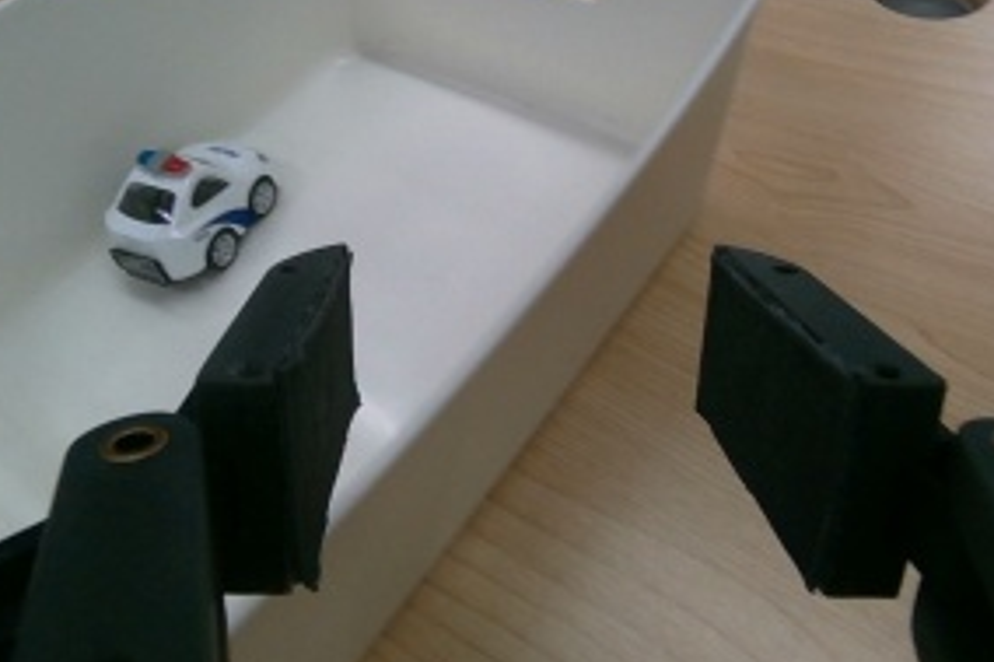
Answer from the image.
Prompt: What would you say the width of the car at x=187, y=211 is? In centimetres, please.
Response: I'd estimate 6.0 cm.

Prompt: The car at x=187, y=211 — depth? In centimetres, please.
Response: It's 25.9 cm away.

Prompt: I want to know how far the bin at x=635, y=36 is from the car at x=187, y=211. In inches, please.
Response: Looks like 6.5 in.

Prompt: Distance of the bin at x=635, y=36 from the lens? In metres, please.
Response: It's 0.261 m away.

